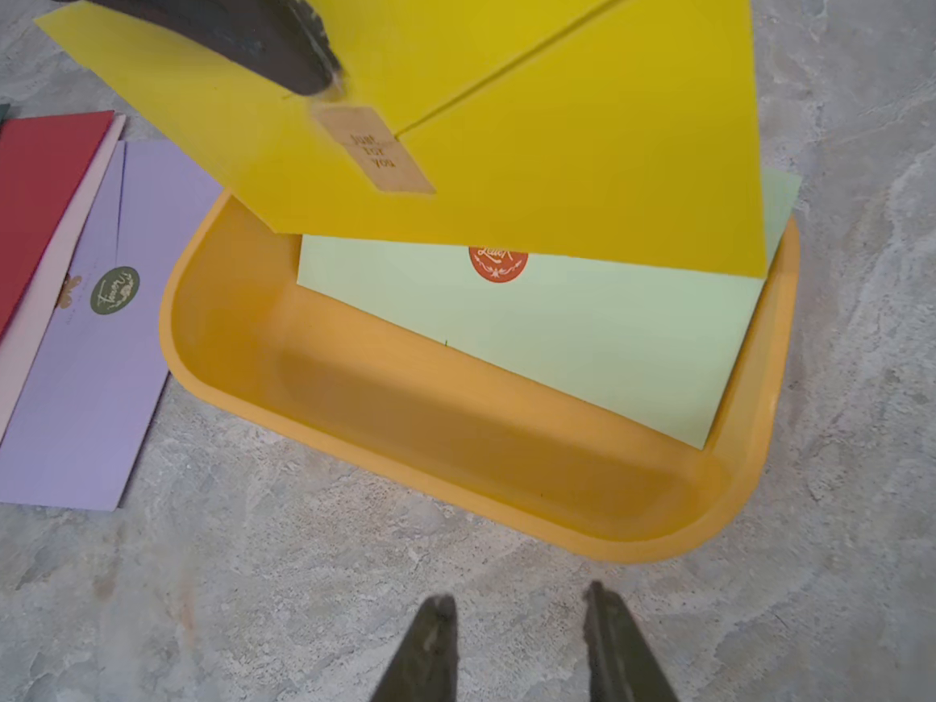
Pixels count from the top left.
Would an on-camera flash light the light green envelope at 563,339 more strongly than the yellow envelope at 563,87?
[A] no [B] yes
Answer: A
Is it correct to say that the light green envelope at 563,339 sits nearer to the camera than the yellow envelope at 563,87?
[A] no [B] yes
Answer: A
